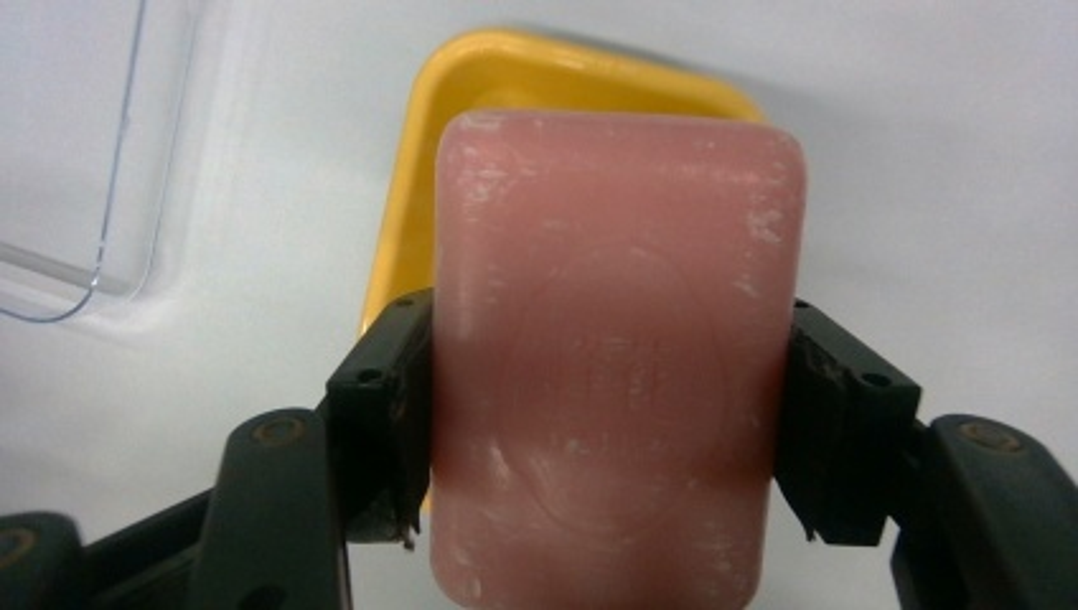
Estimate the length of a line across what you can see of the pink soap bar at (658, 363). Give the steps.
Actual span: about 4.5 cm
Endpoints: (436, 358), (782, 366)
Apparent span = sqrt((782 - 436)^2 + (366 - 358)^2) = 346 px
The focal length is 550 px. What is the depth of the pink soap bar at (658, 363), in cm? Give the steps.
Distance from the camera = focal length * actual span / apparent span = 550 * 4.5 / 346 = 7.2 cm
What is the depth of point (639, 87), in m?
0.133
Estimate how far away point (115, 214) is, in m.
0.191
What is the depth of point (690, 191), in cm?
6.5
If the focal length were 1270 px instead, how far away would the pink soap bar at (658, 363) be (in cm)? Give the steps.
Distance from the camera = focal length * actual span / apparent span = 1270 * 4.5 / 346 = 16.5 cm
